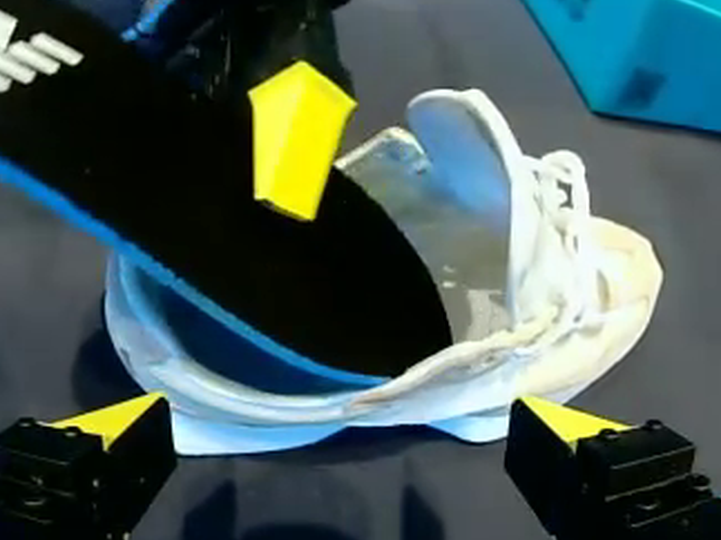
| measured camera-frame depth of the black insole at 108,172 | 8.9 cm |
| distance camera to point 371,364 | 14.6 cm |
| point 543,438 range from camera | 9.2 cm |
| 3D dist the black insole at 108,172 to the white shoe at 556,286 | 15.4 cm |
